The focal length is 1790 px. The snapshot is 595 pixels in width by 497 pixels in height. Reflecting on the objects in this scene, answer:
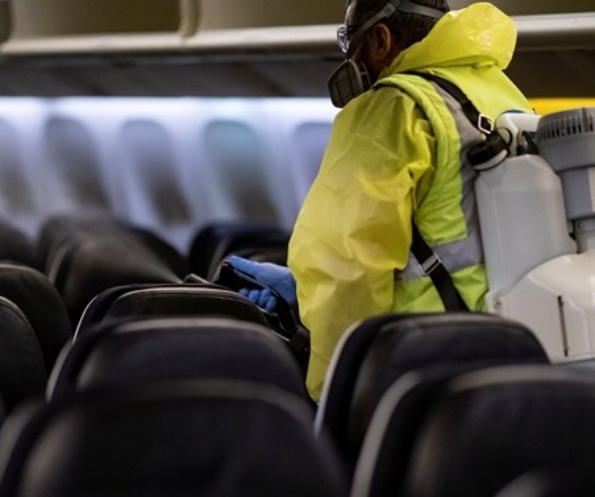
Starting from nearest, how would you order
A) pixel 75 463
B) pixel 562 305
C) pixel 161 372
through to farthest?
1. pixel 75 463
2. pixel 161 372
3. pixel 562 305

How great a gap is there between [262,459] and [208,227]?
39.6 feet

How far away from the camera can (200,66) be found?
13.9 metres

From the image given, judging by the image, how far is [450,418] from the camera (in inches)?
124

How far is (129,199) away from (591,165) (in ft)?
44.5

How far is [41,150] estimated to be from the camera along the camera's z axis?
19.0 metres

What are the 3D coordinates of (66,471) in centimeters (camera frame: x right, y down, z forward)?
(-36, 35, 279)

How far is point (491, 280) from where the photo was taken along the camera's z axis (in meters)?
5.11

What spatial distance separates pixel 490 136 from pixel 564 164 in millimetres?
247

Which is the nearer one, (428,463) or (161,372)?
(428,463)

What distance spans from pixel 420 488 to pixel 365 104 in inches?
88.2

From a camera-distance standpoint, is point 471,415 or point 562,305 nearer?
point 471,415

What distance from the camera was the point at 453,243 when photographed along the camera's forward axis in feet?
16.9

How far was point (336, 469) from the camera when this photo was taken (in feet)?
9.61

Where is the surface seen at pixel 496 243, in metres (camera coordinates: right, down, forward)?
(0.57, -0.01, 5.06)

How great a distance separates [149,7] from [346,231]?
881cm

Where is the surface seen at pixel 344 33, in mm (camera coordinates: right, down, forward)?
(148, -678, 5639)

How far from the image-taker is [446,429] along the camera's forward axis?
3.15 m

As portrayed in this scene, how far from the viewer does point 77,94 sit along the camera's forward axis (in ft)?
53.6

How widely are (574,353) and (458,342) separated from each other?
35.8 inches

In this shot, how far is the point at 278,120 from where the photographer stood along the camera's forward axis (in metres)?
15.7

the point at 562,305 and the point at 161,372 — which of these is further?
the point at 562,305

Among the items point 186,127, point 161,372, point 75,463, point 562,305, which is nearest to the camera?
point 75,463
